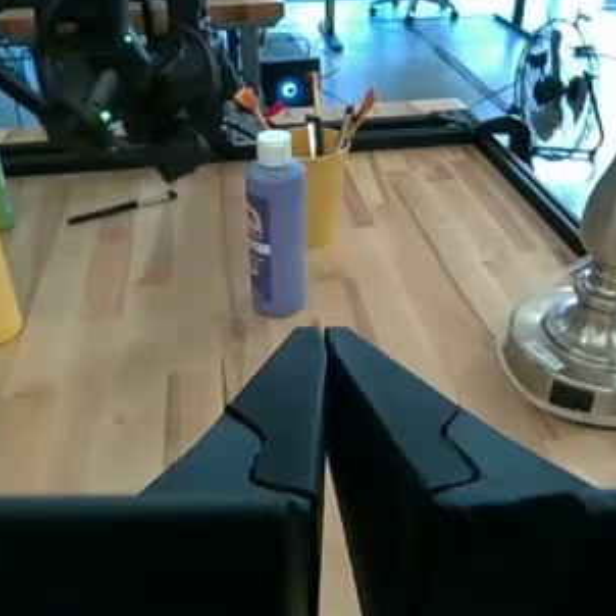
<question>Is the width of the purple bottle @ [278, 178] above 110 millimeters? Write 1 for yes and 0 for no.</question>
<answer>0</answer>
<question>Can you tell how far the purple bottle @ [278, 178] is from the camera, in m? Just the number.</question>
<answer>0.525</answer>
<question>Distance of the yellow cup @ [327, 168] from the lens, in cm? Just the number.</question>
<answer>64.1</answer>
